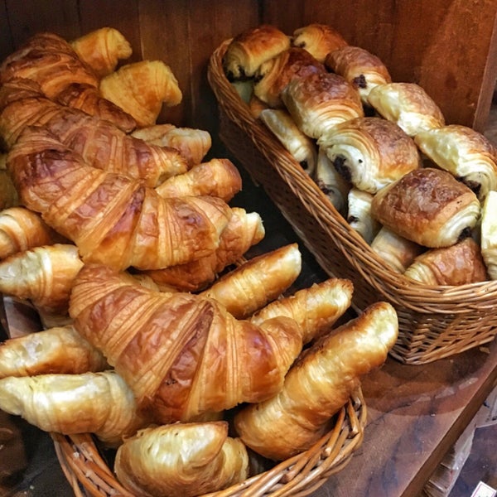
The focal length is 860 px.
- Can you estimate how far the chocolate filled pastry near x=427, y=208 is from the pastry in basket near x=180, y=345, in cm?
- 25.6 centimeters
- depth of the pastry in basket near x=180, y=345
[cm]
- 55.5 centimeters
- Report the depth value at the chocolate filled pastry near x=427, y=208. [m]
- 0.698 meters
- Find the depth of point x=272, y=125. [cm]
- 79.8 centimeters
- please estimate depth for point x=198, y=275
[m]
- 0.670 meters
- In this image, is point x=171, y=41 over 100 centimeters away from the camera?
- no
